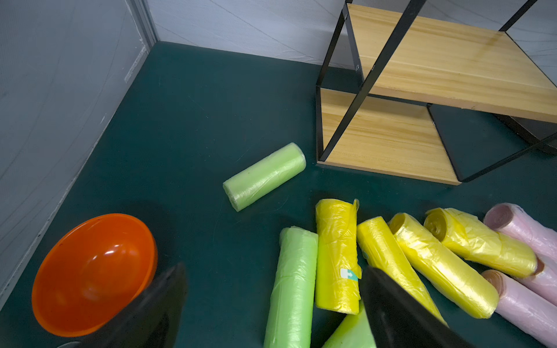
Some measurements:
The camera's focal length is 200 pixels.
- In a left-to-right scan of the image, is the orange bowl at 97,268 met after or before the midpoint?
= before
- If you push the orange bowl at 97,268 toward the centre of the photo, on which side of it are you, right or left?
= left
